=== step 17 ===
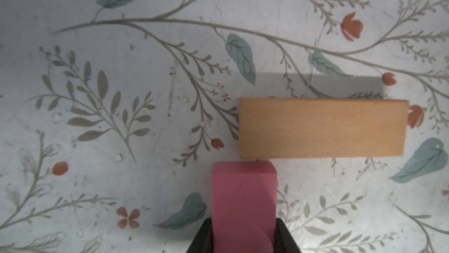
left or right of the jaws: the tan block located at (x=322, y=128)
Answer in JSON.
{"value": "right"}

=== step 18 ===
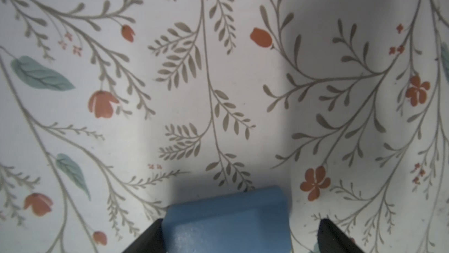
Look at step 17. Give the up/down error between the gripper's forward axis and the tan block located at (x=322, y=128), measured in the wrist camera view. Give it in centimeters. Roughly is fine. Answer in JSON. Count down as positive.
{"down_cm": -5}

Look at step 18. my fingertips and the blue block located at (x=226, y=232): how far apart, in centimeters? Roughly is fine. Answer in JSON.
{"value_cm": 1}

